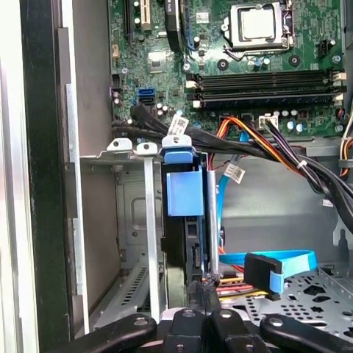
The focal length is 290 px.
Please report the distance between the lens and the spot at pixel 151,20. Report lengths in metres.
0.308 m
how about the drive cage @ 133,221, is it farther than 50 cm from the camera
no
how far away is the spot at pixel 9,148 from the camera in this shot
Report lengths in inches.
13.6 in
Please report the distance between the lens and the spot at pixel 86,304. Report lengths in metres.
0.167 m
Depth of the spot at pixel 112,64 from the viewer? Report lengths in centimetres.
31.3 cm
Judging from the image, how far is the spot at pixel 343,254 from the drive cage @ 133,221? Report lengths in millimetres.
238 mm
